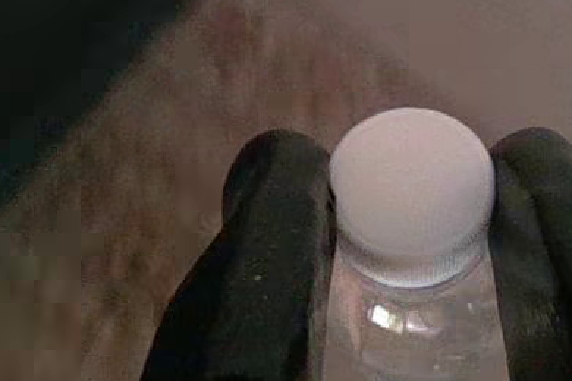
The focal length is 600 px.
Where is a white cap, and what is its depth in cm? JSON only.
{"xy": [412, 182], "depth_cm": 9.1}
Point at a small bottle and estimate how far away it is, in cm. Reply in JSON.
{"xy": [412, 293], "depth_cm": 9.6}
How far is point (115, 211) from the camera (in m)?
0.802
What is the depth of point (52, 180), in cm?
82.3
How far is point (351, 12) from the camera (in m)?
0.749
